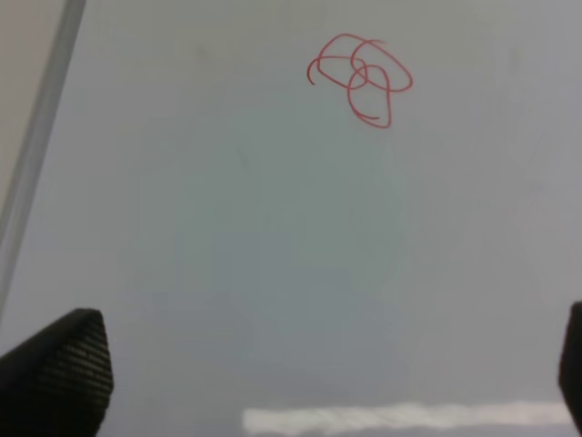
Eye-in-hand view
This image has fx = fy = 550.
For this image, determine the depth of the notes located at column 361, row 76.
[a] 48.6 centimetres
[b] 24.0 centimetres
a
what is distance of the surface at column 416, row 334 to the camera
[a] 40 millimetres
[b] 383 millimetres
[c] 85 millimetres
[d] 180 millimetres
b
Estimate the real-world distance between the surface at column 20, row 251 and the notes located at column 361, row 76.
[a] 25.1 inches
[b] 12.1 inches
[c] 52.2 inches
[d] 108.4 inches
b
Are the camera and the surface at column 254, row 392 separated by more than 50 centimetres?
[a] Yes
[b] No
b
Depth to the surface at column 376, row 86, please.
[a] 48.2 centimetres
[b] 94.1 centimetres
a
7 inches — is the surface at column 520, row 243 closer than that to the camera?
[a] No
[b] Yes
a
